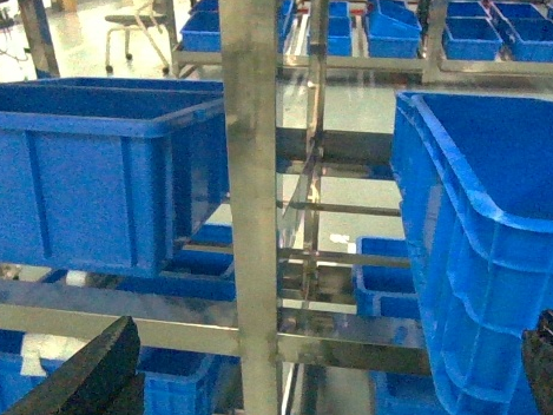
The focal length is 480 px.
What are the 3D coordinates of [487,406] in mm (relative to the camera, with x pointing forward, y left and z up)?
(321, -147, -139)

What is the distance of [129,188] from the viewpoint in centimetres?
49.3

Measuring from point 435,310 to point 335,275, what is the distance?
2.998ft

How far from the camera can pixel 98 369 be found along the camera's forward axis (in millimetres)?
86

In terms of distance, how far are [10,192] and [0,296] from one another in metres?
0.11

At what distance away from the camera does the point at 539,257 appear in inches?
10.50

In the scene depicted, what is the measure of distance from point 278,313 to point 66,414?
0.38 metres

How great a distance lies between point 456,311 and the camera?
0.33m

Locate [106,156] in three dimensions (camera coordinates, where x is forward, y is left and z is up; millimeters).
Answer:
(484, 169, 51)

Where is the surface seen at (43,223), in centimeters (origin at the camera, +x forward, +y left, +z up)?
(52.0, 25.0, -1.8)

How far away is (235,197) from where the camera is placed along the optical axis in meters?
0.39

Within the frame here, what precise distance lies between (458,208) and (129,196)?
0.33 meters

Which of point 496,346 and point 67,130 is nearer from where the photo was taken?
point 496,346

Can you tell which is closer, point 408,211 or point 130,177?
point 130,177

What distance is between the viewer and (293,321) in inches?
18.09

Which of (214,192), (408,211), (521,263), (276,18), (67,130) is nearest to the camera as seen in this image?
(521,263)

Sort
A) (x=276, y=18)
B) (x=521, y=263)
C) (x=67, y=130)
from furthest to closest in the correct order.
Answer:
1. (x=67, y=130)
2. (x=276, y=18)
3. (x=521, y=263)

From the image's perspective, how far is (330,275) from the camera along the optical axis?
4.270ft

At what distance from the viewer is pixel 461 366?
1.069 ft

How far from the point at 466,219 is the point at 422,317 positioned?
13.4 centimetres

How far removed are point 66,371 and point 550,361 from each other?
9.0 centimetres

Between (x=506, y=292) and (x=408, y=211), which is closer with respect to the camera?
(x=506, y=292)

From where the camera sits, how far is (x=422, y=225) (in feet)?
1.58
